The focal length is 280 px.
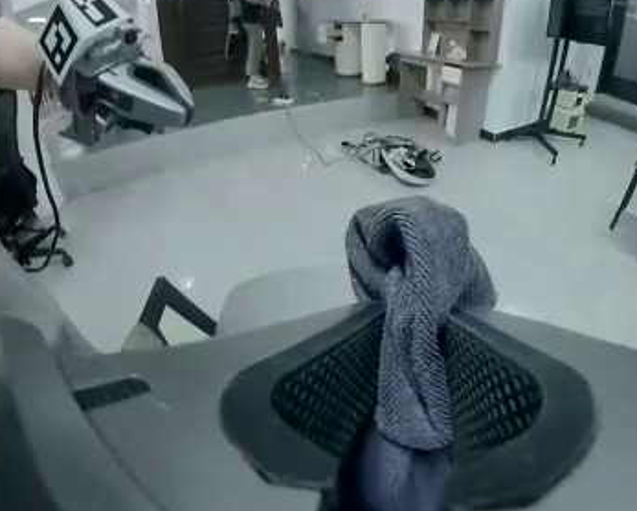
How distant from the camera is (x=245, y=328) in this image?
63.7cm

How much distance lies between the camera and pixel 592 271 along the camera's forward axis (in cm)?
94.5

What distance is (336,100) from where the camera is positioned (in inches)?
89.61

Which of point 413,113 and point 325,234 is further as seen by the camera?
point 413,113

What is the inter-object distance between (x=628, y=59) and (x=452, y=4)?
300.5 centimetres

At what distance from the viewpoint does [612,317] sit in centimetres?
78.4

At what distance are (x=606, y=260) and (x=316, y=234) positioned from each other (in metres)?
1.545

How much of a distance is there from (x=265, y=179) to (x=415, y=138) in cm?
132.1

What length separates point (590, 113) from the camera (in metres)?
2.267

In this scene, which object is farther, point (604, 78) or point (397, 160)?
point (604, 78)

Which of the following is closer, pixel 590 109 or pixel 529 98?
pixel 529 98

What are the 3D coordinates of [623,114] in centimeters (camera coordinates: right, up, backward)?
(408.3, 167.5, -193.6)

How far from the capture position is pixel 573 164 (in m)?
1.551

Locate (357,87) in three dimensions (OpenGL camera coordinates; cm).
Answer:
(32.2, 175.5, -258.7)

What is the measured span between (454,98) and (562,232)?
1.362 metres

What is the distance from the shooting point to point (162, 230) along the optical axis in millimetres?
1698

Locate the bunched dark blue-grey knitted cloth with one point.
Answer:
[408,296]

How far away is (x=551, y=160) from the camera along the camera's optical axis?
163.7cm
